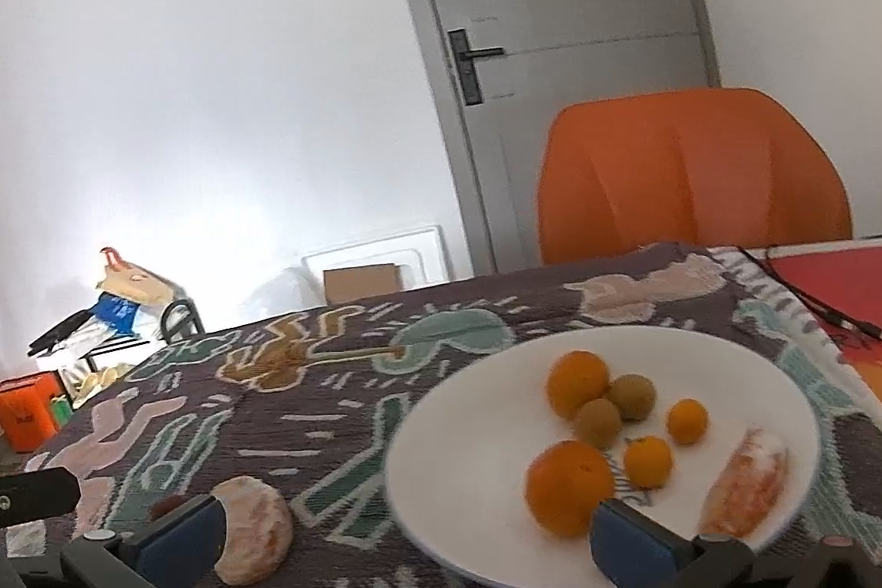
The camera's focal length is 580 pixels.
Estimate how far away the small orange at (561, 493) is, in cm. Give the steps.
True size: about 4.0 cm
Edges: (540, 524), (594, 449)
Size in pixels = sqrt((594 - 540)^2 + (524 - 449)^2) = 92 px
Distance from the camera = focal length * true size / size in pixels = 580 * 4.0 / 92 = 25.2 cm
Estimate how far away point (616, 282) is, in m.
0.486
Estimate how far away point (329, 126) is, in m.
1.689
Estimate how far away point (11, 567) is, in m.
0.068
